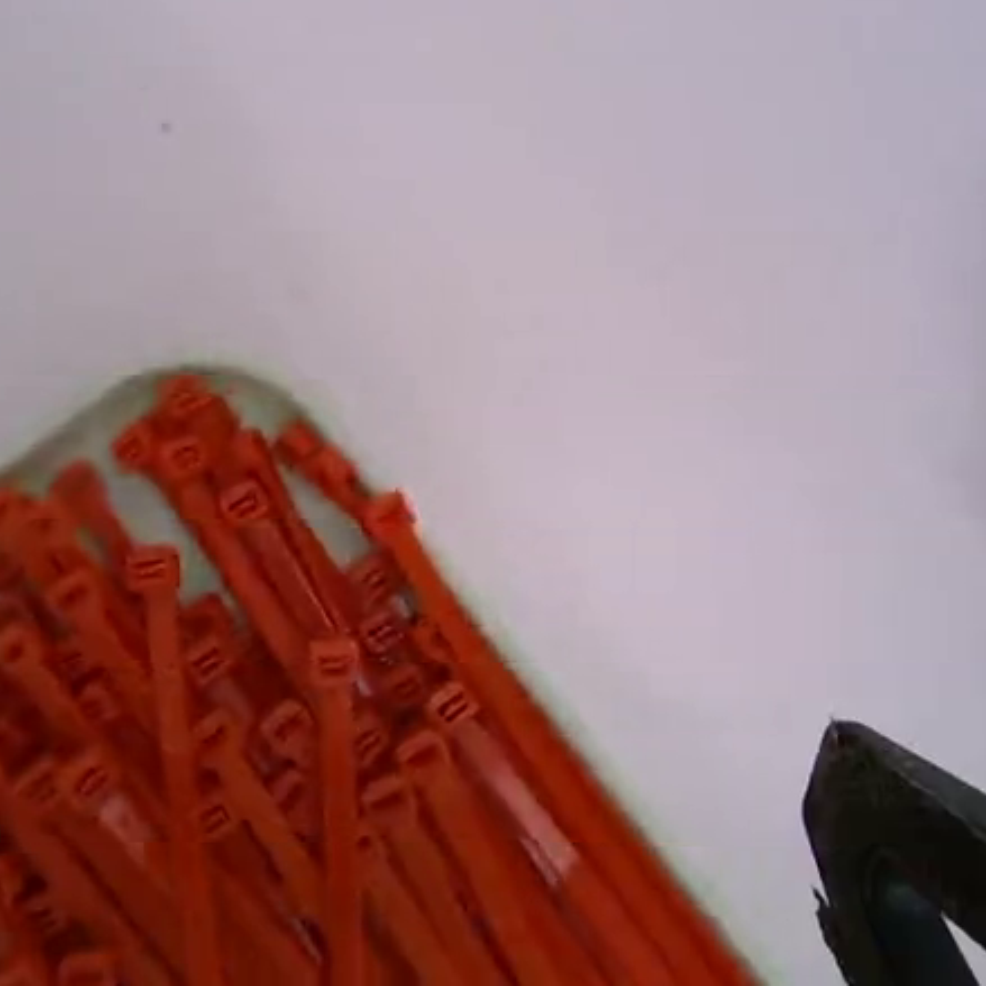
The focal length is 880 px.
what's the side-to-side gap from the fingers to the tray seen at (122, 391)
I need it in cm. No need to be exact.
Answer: About 5 cm to the left.
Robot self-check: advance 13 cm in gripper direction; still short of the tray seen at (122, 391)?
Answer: nope
